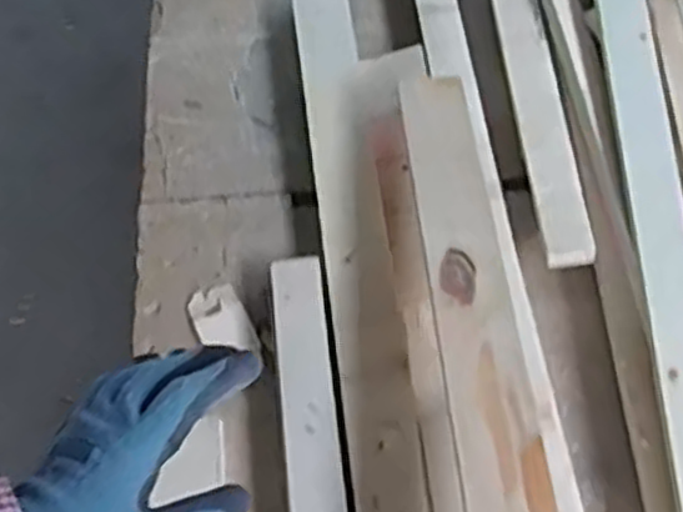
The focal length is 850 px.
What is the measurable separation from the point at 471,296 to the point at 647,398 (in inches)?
5.91

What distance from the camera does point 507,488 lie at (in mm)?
484

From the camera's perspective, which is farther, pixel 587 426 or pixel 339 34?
pixel 339 34

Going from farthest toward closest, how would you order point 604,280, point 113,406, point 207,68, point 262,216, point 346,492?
1. point 207,68
2. point 262,216
3. point 604,280
4. point 346,492
5. point 113,406

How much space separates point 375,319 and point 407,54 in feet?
0.842

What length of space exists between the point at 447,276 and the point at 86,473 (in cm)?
26.0

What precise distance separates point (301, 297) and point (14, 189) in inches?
37.80

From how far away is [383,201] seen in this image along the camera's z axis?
67.7cm

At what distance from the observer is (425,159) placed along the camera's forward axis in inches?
24.45

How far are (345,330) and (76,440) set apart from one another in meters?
0.233

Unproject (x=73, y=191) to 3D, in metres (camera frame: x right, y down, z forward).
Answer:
(-0.436, -0.105, 1.424)

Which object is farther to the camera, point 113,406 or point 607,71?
point 607,71

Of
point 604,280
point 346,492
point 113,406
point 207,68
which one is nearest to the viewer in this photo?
point 113,406

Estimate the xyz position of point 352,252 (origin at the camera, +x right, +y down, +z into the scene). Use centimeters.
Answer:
(0.9, -0.2, 64.8)

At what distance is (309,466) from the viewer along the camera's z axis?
57.2cm

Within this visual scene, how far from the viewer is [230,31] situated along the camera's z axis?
0.790 meters

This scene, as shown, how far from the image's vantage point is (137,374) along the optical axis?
0.458 m

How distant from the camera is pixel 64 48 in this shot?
5.162ft

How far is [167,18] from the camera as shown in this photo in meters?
0.801

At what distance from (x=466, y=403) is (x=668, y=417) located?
0.154 m

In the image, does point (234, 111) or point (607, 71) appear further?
point (234, 111)

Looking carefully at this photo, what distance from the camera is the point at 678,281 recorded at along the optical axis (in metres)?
0.593

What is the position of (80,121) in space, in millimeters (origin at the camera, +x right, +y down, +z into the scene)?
(-437, -226, 1465)
